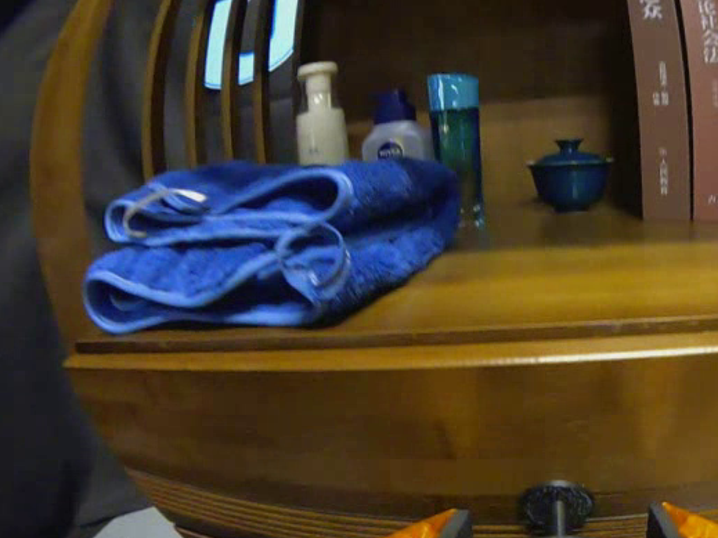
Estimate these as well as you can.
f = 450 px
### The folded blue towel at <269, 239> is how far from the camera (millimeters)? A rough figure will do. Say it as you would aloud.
one hundred eighty-two millimetres

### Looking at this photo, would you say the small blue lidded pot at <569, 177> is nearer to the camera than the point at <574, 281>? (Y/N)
N

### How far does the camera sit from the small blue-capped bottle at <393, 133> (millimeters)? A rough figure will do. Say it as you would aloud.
three hundred seventy-six millimetres

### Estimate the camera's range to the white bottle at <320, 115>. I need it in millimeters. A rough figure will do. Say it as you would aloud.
three hundred seventy-six millimetres

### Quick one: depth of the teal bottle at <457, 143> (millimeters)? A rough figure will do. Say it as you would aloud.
three hundred thirty-five millimetres

